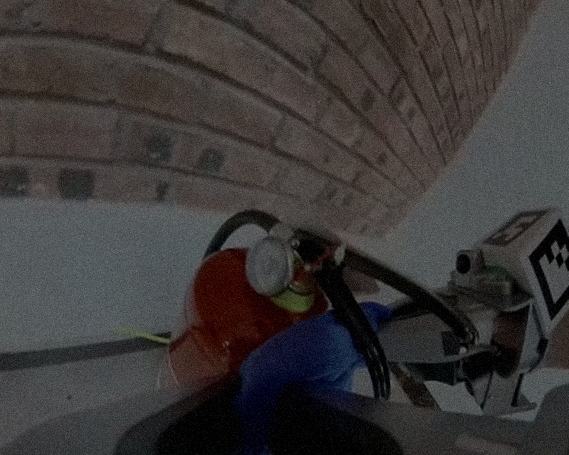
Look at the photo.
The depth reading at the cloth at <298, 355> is 94 mm.
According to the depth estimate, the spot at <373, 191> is 583 mm from the camera.
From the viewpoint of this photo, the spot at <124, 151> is 212 mm away.
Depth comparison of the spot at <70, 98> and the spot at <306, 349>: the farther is the spot at <70, 98>.
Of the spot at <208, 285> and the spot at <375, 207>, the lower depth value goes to the spot at <208, 285>.
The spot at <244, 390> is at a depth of 78 mm.
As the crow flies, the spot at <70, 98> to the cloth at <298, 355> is 292 mm.
